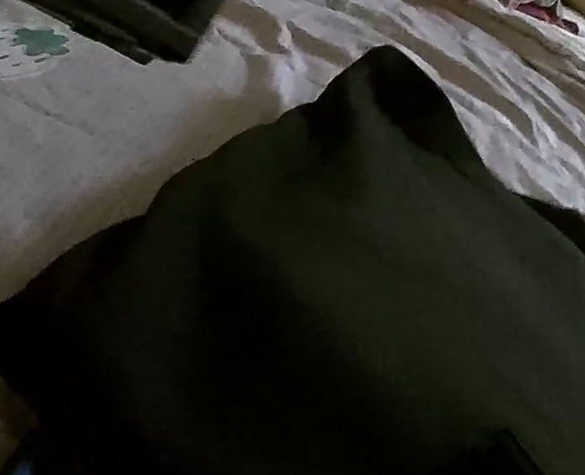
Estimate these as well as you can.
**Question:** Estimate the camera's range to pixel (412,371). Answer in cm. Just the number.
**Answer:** 11.4

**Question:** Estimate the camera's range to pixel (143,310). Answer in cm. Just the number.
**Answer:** 10.6

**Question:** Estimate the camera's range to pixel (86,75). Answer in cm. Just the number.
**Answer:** 20.0

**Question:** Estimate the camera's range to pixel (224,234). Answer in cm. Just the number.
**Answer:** 12.7

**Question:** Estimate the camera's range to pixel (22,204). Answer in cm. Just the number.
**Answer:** 14.1

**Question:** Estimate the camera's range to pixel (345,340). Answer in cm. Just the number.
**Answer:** 11.2

